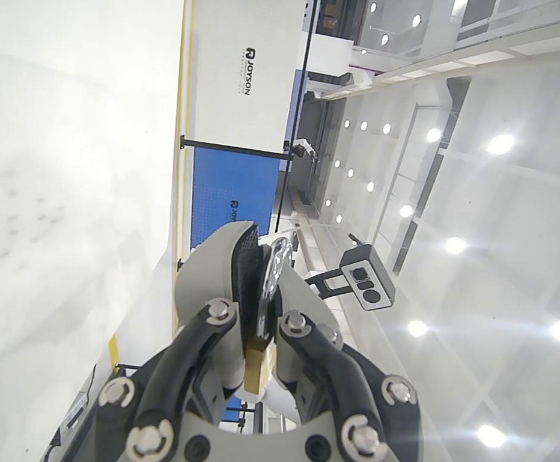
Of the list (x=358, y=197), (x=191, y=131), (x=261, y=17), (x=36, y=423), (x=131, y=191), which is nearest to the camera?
(x=36, y=423)

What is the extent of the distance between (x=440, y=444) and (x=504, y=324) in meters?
3.076

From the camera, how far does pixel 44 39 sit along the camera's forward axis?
18.9 cm

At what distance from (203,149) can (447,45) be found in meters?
8.308

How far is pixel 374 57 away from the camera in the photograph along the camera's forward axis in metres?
9.156

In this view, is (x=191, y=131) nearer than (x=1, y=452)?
No

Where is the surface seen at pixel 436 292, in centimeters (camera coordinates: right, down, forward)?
(402.8, 159.3, 740.5)

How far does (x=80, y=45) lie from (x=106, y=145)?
98 mm

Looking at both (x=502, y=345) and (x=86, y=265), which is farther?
(x=502, y=345)

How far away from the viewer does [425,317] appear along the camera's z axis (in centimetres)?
743.4

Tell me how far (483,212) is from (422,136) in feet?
9.697

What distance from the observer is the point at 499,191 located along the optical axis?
22.617ft

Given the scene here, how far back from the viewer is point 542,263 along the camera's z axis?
5830mm

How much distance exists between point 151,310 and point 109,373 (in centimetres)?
87.5

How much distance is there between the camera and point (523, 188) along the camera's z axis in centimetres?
642.0

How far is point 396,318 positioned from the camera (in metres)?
8.043

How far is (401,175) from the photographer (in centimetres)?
909.3

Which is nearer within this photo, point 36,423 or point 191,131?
point 36,423

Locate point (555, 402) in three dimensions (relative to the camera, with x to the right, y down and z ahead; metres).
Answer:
(4.993, 3.068, 4.798)

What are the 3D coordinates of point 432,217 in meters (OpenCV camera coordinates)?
(4.295, -0.384, 8.273)

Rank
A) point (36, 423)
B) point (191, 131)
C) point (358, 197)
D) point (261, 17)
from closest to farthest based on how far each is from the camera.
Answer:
point (36, 423) → point (261, 17) → point (191, 131) → point (358, 197)

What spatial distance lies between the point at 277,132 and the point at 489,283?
247.97 inches

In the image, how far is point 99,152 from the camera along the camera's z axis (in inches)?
11.46
